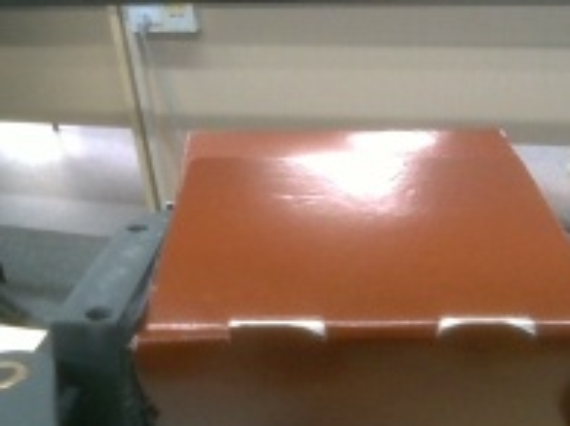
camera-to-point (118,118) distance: 5.4 ft.
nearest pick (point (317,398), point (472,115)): Point (317,398).
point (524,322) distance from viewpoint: 0.2 ft.
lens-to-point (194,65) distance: 5.1 ft.
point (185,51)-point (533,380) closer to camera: Point (533,380).
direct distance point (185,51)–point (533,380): 5.0 ft.
